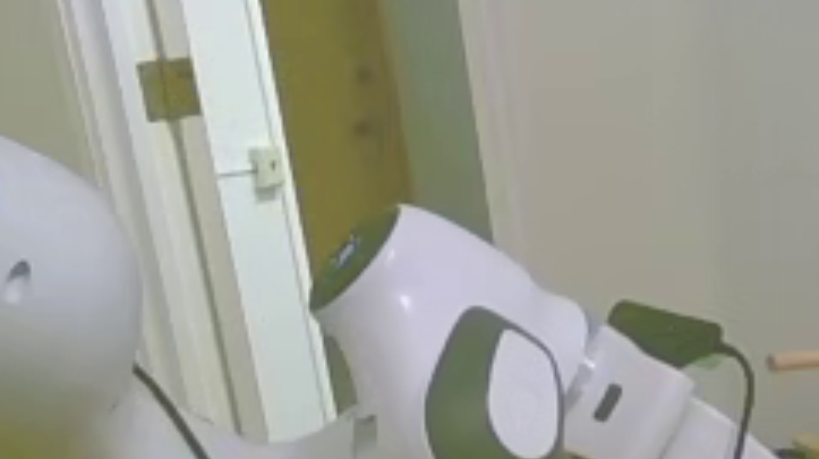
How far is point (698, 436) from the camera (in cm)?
70.5
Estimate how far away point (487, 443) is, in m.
0.616
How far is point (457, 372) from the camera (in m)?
0.628
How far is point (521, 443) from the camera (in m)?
0.632
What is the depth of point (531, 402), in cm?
64.7
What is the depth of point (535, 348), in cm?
66.6
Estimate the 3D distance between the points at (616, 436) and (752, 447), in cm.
7.5
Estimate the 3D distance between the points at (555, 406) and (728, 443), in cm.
10.6
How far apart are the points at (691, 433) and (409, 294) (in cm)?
16.7
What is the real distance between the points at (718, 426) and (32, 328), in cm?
35.3
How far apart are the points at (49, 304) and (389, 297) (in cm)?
19.1
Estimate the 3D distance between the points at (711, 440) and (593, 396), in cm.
6.8
